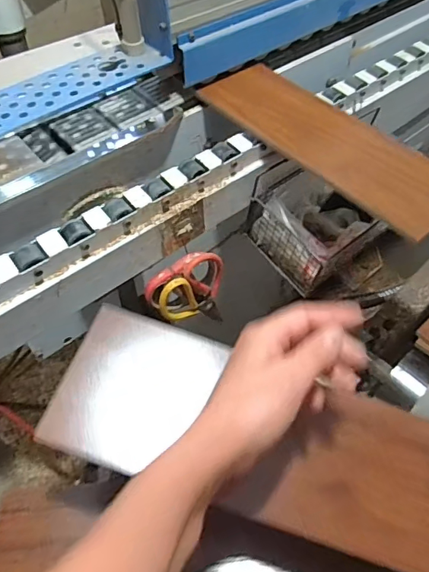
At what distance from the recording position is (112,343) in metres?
0.436

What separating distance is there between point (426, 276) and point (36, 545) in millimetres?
688

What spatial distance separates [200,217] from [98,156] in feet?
0.493

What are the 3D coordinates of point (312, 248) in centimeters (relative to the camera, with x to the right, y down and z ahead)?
(12.9, -5.0, 60.3)

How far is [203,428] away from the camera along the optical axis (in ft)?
0.979

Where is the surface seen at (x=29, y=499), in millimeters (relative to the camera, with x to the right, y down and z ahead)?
(-172, 197, 490)

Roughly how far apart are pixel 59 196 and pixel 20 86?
0.440 ft

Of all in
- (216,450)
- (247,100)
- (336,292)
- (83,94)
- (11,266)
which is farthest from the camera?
(336,292)

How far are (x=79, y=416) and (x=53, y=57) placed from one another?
504 millimetres

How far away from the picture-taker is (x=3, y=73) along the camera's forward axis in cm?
63.0

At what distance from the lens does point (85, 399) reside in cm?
41.4

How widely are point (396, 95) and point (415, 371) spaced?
792 millimetres

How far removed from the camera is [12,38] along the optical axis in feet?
3.181

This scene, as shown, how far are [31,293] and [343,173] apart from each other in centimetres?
35.2

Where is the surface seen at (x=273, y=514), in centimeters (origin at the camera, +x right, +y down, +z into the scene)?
(4.8, 17.6, 39.3)

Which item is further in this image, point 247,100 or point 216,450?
point 247,100

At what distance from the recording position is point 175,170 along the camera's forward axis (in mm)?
536

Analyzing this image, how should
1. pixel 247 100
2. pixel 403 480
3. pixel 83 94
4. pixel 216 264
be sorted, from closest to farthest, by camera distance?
pixel 403 480, pixel 83 94, pixel 247 100, pixel 216 264

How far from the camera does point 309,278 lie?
2.041 feet

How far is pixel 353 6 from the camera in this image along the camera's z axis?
692 millimetres

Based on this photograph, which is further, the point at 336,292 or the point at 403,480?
the point at 336,292

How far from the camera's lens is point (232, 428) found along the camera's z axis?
0.297 metres
